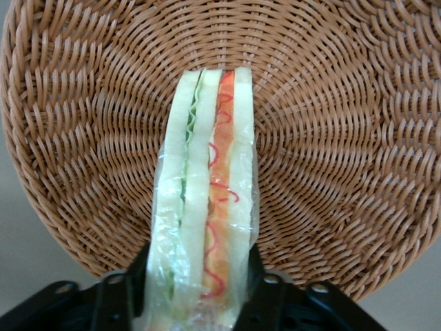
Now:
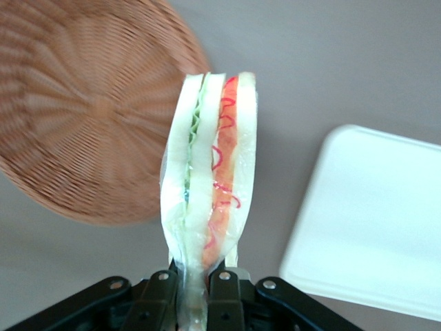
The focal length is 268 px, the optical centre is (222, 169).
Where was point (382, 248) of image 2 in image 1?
out of view
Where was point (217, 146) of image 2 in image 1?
moved
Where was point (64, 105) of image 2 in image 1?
[158, 118]
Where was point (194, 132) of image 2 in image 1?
moved
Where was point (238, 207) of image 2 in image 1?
moved
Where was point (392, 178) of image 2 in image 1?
out of view
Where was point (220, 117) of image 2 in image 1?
moved
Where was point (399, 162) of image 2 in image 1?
out of view
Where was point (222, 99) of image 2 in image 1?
moved
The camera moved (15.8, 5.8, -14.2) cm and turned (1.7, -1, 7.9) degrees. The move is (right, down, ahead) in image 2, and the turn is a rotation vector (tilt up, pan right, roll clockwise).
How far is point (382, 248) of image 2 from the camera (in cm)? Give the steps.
Same point in image 1: out of view, so can't triangulate
Estimated depth ≈ 39.8 cm
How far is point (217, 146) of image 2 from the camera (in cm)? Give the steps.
Same point in image 1: it moved, so can't triangulate
Estimated depth ≈ 13.2 cm
